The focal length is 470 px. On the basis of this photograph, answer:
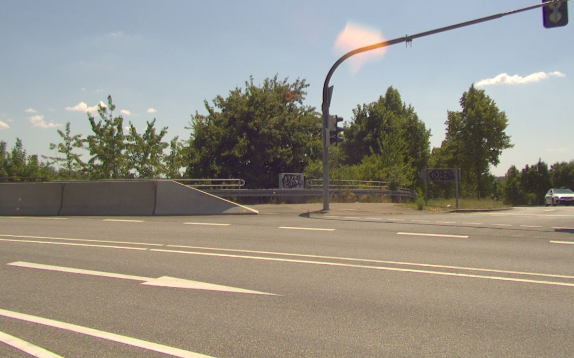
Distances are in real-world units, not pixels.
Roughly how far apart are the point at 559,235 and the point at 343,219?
5.74m

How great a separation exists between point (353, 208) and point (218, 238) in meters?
9.70

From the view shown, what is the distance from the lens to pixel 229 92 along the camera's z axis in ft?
85.7

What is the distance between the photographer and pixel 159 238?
10234 mm

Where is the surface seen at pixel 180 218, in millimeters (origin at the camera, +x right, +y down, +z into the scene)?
(-3392, 1225, 14794)

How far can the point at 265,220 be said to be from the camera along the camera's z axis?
13.8 metres

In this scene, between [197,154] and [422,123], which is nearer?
[197,154]

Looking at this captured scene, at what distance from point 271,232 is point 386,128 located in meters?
23.2

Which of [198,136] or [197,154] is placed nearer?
[197,154]

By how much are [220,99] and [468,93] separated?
19093 millimetres

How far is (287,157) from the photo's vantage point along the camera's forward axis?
22.6m

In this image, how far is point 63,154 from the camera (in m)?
21.4

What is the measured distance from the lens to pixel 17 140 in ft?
75.6

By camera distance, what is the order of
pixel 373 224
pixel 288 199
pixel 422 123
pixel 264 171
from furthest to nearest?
1. pixel 422 123
2. pixel 264 171
3. pixel 288 199
4. pixel 373 224

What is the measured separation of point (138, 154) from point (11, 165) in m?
6.34

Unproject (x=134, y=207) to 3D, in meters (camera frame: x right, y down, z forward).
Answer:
(-5.21, 0.95, 15.79)

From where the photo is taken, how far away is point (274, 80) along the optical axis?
88.1 feet

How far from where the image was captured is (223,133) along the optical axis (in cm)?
2261

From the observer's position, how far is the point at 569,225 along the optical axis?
41.3 feet

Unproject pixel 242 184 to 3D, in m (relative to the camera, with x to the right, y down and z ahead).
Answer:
(-2.15, 0.24, 22.57)

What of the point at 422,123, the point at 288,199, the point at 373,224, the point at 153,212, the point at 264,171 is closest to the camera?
the point at 373,224

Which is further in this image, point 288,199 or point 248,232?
point 288,199

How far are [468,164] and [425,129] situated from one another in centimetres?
403
